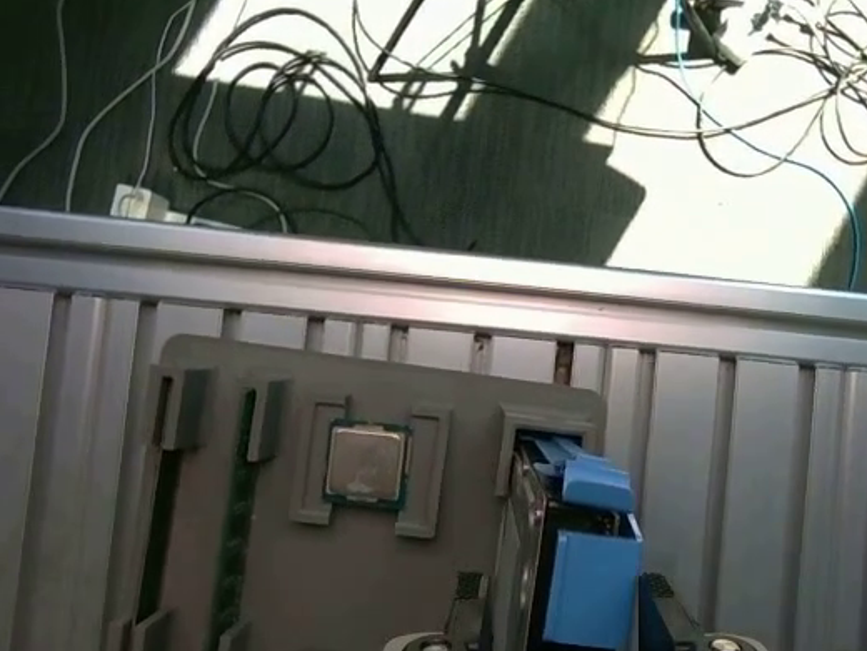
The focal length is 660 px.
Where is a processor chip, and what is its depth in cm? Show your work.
Location: (367, 453)
Edge pixels: (363, 504), (370, 424)
Size in pixels = sqrt((370 - 363)**2 + (504 - 424)**2) = 80 px
True size ~ 3.6 cm
Distance = focal length * true size / size in pixels = 660 * 3.6 / 80 = 29.7 cm
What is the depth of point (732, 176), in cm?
118.8
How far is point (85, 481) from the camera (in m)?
0.306
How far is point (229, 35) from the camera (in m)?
1.169
